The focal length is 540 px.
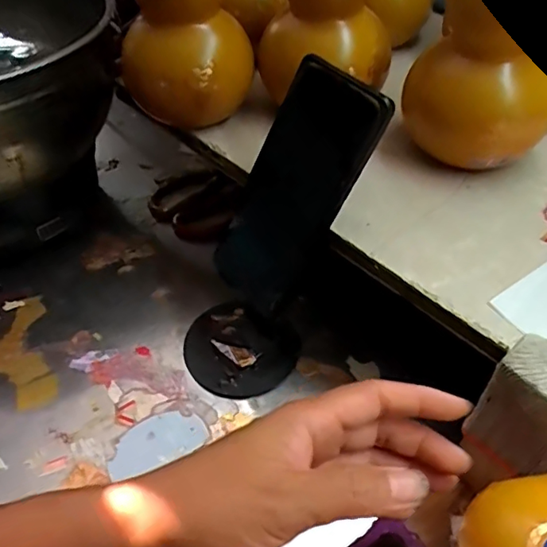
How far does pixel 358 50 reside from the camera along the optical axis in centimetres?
40.0

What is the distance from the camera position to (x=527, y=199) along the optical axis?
1.202 feet

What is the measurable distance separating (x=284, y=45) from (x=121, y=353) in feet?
0.90

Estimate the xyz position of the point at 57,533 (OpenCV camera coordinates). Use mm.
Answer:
(-92, 110, 228)

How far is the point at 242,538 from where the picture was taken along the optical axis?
0.694ft

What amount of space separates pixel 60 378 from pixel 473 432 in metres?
0.31

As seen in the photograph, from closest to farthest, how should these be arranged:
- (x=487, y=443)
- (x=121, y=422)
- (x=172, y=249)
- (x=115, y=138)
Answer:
(x=487, y=443), (x=121, y=422), (x=172, y=249), (x=115, y=138)

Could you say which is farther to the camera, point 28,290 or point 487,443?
point 28,290

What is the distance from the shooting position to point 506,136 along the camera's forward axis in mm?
361

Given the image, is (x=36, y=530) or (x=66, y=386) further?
(x=66, y=386)

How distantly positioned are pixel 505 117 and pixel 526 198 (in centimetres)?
5.7

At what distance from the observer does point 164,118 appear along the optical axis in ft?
1.38

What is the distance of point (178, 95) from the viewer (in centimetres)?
40.3

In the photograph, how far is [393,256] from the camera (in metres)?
0.34

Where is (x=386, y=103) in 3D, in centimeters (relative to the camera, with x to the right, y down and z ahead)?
(6.5, -9.7, 30.9)

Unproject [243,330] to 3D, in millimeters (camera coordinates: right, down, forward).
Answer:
(-24, 47, 441)

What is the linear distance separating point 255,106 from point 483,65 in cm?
17.6

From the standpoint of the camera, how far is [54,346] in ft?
1.45

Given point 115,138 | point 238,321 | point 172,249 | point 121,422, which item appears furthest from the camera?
point 115,138

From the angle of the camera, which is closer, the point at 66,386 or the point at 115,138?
the point at 66,386

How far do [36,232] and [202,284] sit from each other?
157 mm

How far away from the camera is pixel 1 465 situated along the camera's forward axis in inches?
14.72
